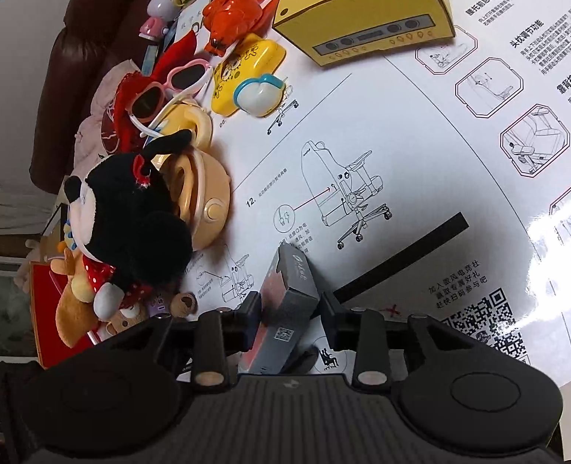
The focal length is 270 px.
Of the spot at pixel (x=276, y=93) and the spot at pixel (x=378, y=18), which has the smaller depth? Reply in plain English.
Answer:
Comparing the spot at pixel (x=276, y=93) and the spot at pixel (x=378, y=18), the smaller distance from the camera belongs to the spot at pixel (x=378, y=18).
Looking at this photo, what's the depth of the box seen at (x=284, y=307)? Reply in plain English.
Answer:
The box seen at (x=284, y=307) lies at roughly 124 mm from the camera.
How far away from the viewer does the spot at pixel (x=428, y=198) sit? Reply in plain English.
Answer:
The camera is separated from the spot at pixel (x=428, y=198) by 138 mm.
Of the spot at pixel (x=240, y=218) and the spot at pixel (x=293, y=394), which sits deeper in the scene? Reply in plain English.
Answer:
Between the spot at pixel (x=293, y=394) and the spot at pixel (x=240, y=218), the one that lies farther from the camera is the spot at pixel (x=240, y=218).
